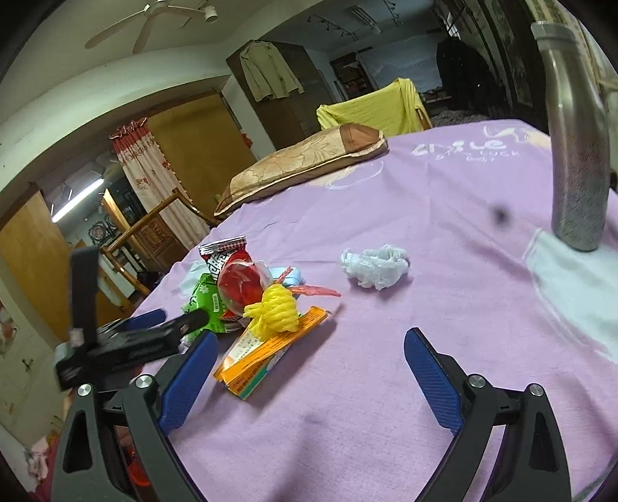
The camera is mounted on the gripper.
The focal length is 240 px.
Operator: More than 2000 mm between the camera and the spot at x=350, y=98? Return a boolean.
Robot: True
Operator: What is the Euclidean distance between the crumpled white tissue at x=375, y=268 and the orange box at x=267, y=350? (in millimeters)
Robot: 114 mm
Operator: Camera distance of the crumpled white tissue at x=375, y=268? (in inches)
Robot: 8.1 in
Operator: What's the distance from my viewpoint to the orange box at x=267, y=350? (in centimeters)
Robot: 17.7 cm
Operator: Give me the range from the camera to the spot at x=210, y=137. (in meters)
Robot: 2.175 m
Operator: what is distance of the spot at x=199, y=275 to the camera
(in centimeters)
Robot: 46.5 cm
